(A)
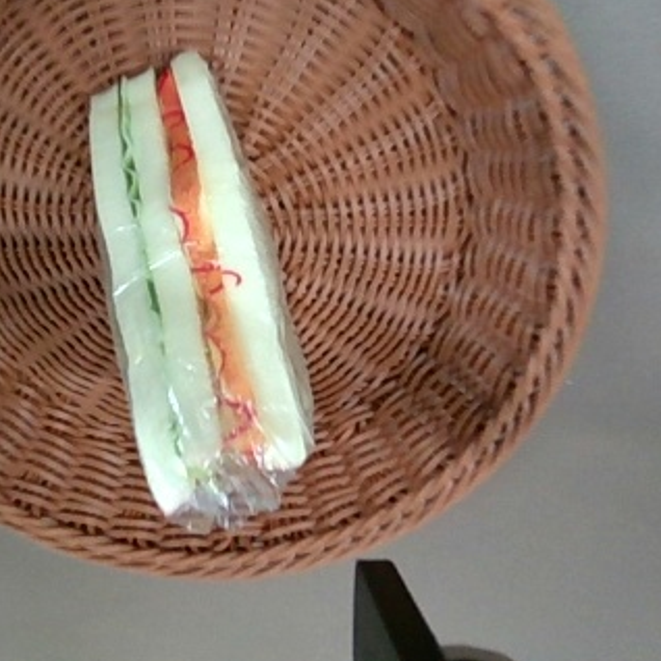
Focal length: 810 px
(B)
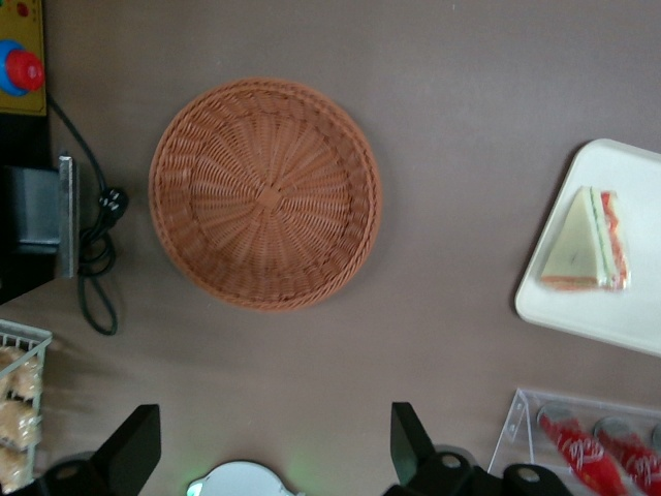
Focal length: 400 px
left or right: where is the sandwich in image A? Left
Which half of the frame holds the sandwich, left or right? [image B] Right
